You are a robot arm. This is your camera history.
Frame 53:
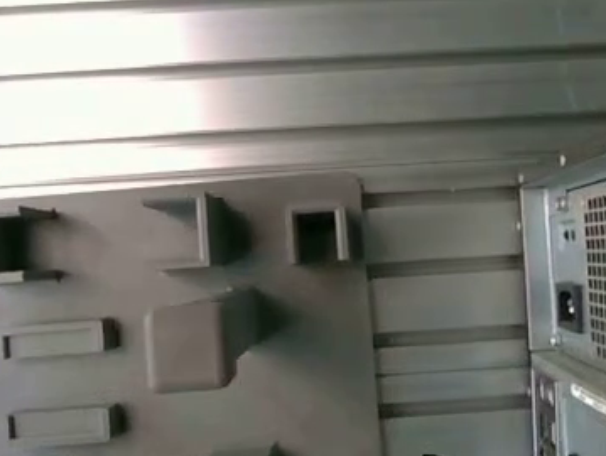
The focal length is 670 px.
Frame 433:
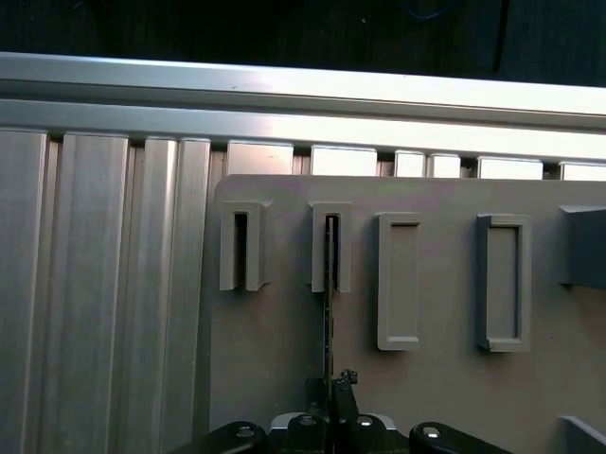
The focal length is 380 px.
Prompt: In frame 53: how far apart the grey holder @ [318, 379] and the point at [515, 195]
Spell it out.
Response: fifteen centimetres

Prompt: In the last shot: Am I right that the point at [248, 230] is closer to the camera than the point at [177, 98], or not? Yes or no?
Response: yes

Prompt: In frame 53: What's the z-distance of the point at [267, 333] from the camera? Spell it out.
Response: thirty-seven centimetres

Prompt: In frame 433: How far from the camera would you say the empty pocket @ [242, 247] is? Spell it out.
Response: fifteen centimetres

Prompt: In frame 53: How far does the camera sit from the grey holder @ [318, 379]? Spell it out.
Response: thirty-seven centimetres

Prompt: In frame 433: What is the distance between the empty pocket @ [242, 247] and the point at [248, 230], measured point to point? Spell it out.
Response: one centimetre

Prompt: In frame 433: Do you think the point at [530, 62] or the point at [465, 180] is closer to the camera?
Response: the point at [465, 180]

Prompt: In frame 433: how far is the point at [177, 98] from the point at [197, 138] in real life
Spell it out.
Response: two centimetres

